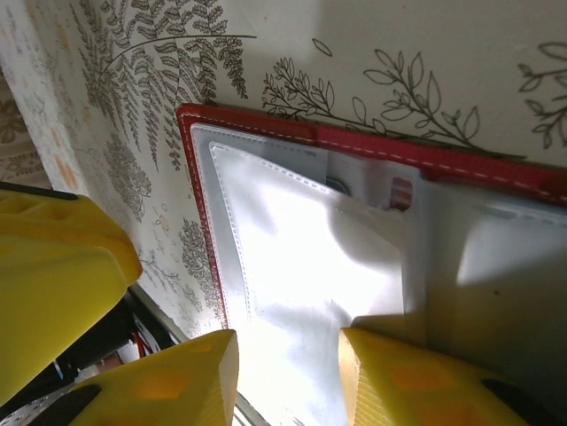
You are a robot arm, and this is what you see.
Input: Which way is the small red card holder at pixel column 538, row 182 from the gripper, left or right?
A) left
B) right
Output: B)
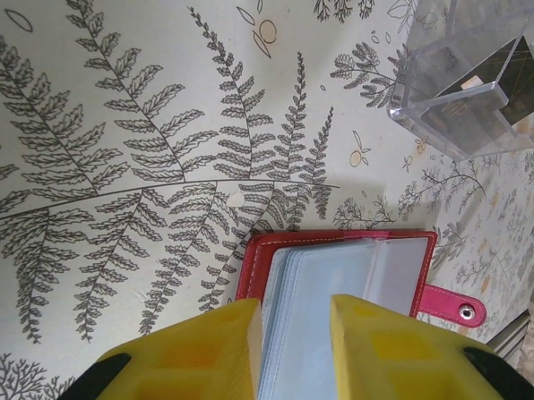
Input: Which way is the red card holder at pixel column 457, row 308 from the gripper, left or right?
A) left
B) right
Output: B)
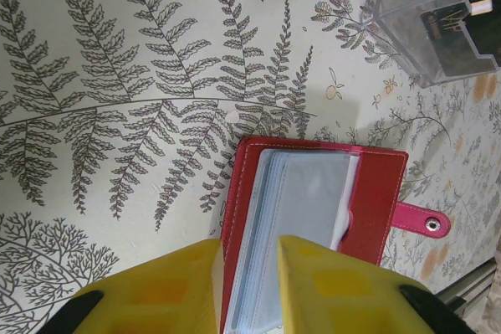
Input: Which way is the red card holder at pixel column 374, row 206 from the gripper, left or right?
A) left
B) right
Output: B)
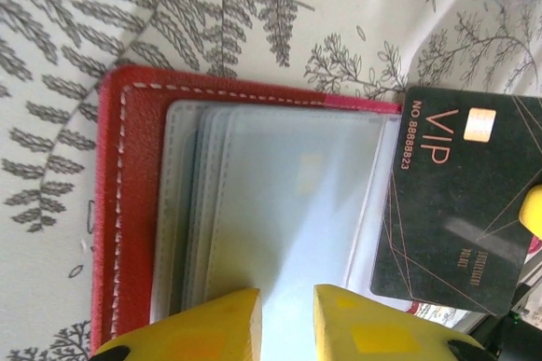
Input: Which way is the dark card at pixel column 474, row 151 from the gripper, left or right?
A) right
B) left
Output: A)
